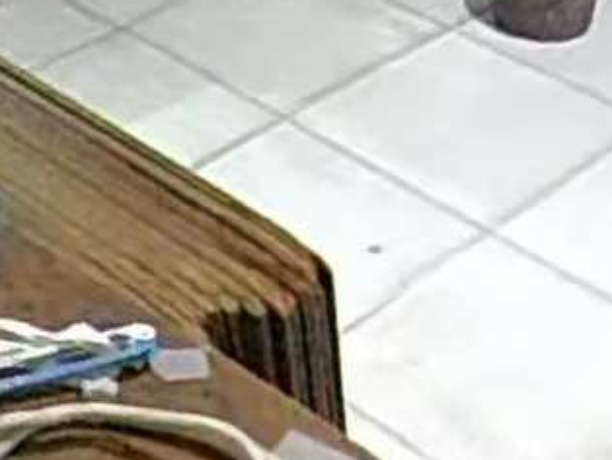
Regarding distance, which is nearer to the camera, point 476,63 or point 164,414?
point 164,414

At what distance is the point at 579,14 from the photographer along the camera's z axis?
252.1 cm

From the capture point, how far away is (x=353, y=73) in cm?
244.5

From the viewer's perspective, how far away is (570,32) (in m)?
2.512

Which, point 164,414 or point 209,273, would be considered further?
point 209,273

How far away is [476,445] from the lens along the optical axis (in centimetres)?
182.9

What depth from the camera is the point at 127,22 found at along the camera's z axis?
257.0cm

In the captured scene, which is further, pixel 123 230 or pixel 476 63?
pixel 476 63

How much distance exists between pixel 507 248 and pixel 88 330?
57.03 inches

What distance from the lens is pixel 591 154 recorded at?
7.587 feet

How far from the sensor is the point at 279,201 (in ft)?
7.126

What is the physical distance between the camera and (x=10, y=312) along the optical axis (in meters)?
0.719

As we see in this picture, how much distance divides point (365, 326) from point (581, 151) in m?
0.553

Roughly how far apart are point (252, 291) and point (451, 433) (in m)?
1.113

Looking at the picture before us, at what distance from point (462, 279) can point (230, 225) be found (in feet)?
4.125

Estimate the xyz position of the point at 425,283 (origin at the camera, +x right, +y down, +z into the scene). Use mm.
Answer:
(162, 73, 2018)

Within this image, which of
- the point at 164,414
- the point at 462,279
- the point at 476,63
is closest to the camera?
the point at 164,414

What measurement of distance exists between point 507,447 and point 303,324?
1116mm

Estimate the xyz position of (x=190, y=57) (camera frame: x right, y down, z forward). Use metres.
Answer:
(-0.193, -0.287, 2.463)

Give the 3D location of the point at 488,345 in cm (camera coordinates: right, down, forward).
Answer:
(23.6, 15.1, 193.9)

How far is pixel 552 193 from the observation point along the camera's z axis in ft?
7.309

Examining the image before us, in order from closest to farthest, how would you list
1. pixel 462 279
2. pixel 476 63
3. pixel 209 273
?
pixel 209 273, pixel 462 279, pixel 476 63

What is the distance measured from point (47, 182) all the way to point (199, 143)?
5.088ft
